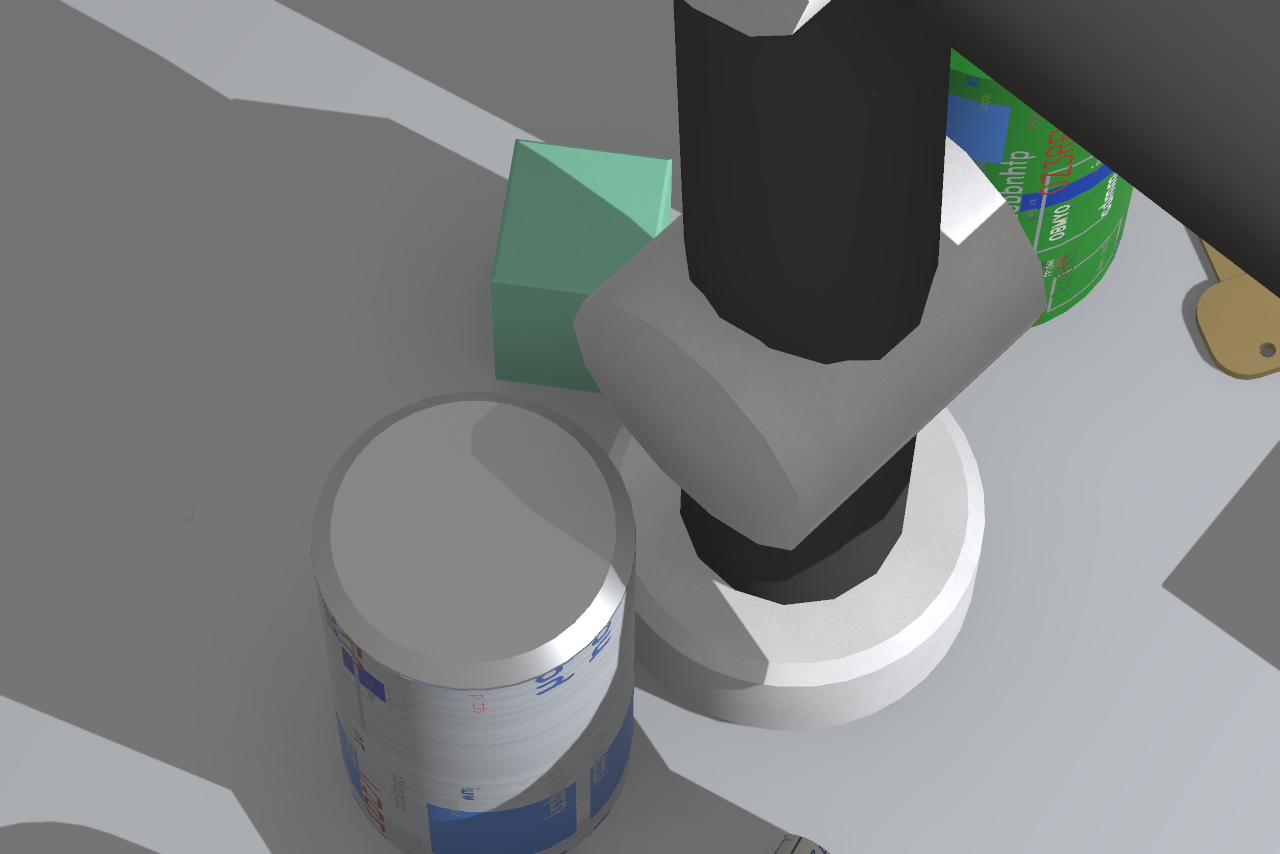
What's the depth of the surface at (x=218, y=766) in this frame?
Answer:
Estimated at 1.010 m.
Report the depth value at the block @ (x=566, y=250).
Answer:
The depth is 1.007 m.
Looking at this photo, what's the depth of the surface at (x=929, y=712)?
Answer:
Roughly 1.017 m from the viewpoint.
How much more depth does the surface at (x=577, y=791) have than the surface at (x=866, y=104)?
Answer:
Approximately 0.171 m.
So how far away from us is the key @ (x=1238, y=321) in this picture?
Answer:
Somewhere near 1.056 m.
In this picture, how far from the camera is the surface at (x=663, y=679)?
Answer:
Close to 1.012 m.
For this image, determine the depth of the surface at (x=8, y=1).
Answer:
That's 1.094 m.
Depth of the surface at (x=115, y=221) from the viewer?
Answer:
I'd estimate 1.069 m.
